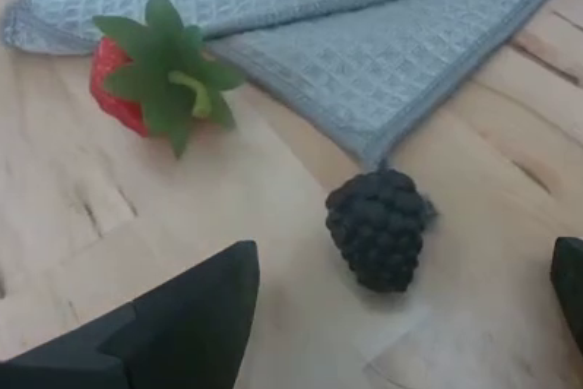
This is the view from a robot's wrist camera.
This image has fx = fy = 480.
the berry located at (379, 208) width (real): 2 cm
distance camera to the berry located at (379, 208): 10 cm
